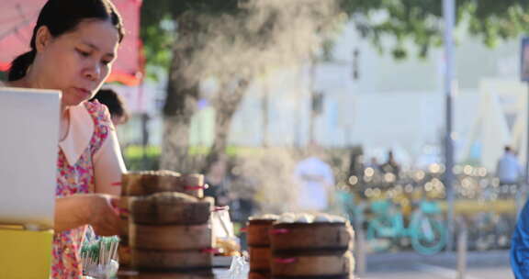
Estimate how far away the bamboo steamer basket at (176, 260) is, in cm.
374.2
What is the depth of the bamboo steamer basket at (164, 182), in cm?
398.5
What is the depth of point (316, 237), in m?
3.92
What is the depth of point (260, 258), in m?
4.50
